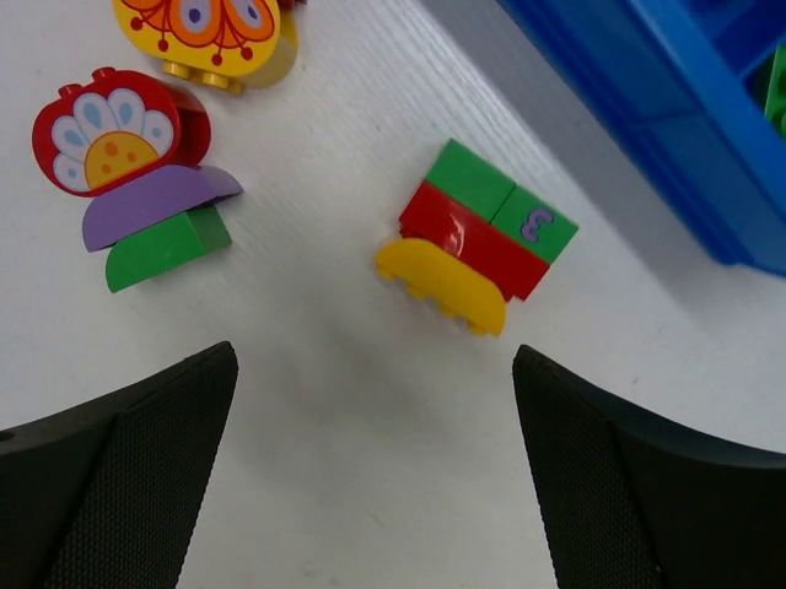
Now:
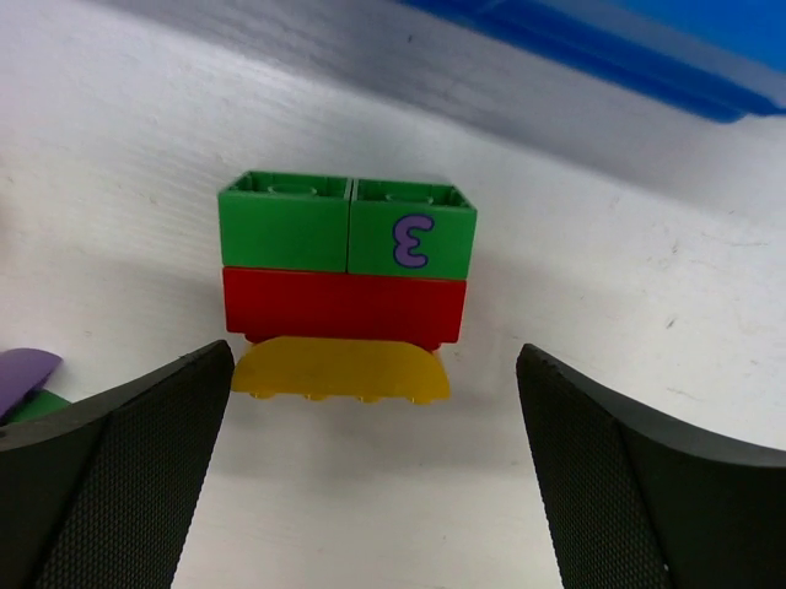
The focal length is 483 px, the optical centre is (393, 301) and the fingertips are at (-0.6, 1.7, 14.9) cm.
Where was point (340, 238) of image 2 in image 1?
[499, 201]
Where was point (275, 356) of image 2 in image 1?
[411, 252]
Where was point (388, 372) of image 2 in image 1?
[472, 298]
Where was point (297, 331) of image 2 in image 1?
[439, 242]
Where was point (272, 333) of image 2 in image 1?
[424, 234]
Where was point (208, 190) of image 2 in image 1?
[411, 142]
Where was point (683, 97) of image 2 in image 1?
[706, 234]
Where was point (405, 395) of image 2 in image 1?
[472, 321]
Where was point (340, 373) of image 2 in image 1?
[445, 283]
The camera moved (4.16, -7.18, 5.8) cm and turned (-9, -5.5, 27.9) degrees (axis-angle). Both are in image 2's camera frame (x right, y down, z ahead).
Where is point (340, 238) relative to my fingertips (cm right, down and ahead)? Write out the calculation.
In image 1: (499, 201)
Lens distortion: small
With the camera's turn undone = (499, 201) rotated by (9, 5.5, -27.9) degrees = (471, 65)
Parallax in y = 65 − 238 = -173 px
Pixels from centre = 65 − 301 = -236 px
Depth = (focal length × move down − pixels from centre × move ahead) ÷ parallax = (483 × (-7.18) − (-236) × 5.8) ÷ (-173) = (-3467.94 − (-1368.8)) ÷ (-173) = -2099.14 ÷ (-173) = 12.1 cm
Right of the camera = (x − centre x) × depth ÷ focal length = (340 − 393) × 12.1 ÷ 483 = -1.3 cm
Down from the camera = (y − centre y) × depth ÷ focal length = (238 − 301) × 12.1 ÷ 483 = -1.6 cm
Offset = (right, down, depth) − fingertips = (-1.3, -1.6, 12.1) − (-0.6, 1.7, 14.9) = (-0.7, -3.3, -2.8) cm
Is that point where the fingertips would close? no
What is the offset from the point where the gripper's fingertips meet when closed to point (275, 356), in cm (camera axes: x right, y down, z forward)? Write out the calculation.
In image 1: (411, 252)
Lens distortion: small
With the camera's turn undone = (411, 252) rotated by (9, 5.5, -27.9) degrees = (413, 162)
Parallax in y = 162 − 356 = -194 px
Pixels from centre = 162 − 301 = -139 px
Depth = (focal length × move down − pixels from centre × move ahead) ÷ parallax = (483 × (-7.18) − (-139) × 5.8) ÷ (-194) = (-3467.94 − (-806.2)) ÷ (-194) = -2661.74 ÷ (-194) = 13.7 cm
Right of the camera = (x − centre x) × depth ÷ focal length = (275 − 393) × 13.7 ÷ 483 = -3.3 cm
Down from the camera = (y − centre y) × depth ÷ focal length = (356 − 301) × 13.7 ÷ 483 = 1.6 cm
Offset = (right, down, depth) − fingertips = (-3.3, 1.6, 13.7) − (-0.6, 1.7, 14.9) = (-2.7, -0.1, -1.2) cm
Is that point where the fingertips would close? maybe
